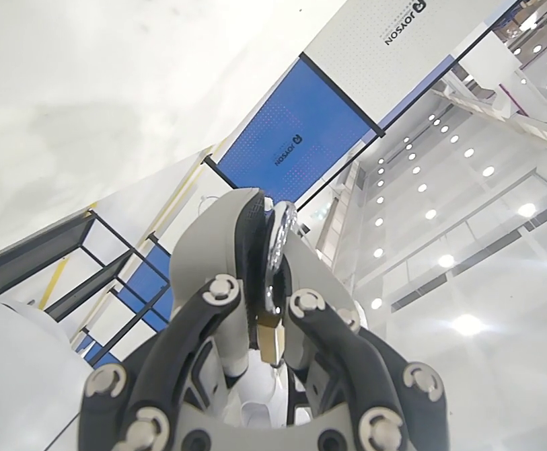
Question: quick check: the surface at [375, 25] or the surface at [56, 235] closer to cam?
A. the surface at [56, 235]
B. the surface at [375, 25]
Answer: A

Question: Roughly how far is the surface at [320, 49] from the surface at [455, 6] in the actual scene?
A. 0.53 metres
B. 0.26 metres
C. 0.13 metres
D. 1.08 metres
Answer: D

Question: In terms of distance to the camera, which is greater: the surface at [320, 49] or the surface at [455, 6]?
A. the surface at [455, 6]
B. the surface at [320, 49]
Answer: B

Question: does the surface at [513, 332] sit further than 3 metres away from the lens
A. No
B. Yes
Answer: B

Question: What's the distance from my viewpoint to the surface at [116, 218]?
A. 2.96 metres
B. 2.02 metres
Answer: A

Question: Distance from the surface at [513, 332] to the surface at [56, 235]?
A. 6.42 metres
B. 4.34 metres
C. 14.05 metres
D. 9.50 metres
Answer: D

Question: Where along the depth axis is the surface at [533, 406], counting from the camera?
A. 6.59 metres
B. 13.28 metres
C. 3.27 metres
D. 26.76 metres
Answer: A

Question: What's the length of the vector from the surface at [375, 25] to the surface at [116, 218]?
A. 4.42 metres
B. 2.82 metres
Answer: B

